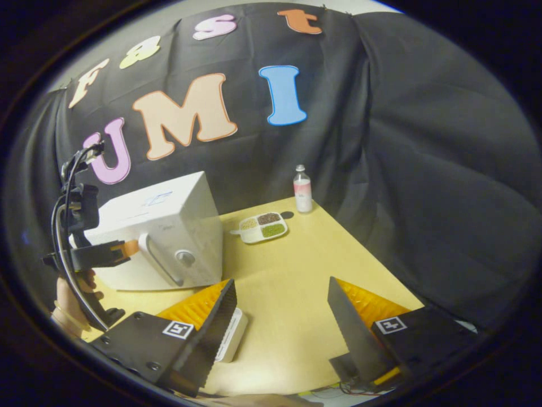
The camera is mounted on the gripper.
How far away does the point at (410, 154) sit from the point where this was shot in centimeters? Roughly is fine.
54 cm.
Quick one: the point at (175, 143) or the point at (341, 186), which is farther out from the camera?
The point at (341, 186).
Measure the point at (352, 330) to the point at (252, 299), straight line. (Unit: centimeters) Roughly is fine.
33 cm.
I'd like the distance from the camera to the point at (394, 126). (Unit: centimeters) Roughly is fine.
56 cm.
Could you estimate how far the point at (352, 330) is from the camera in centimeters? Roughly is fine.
7 cm.
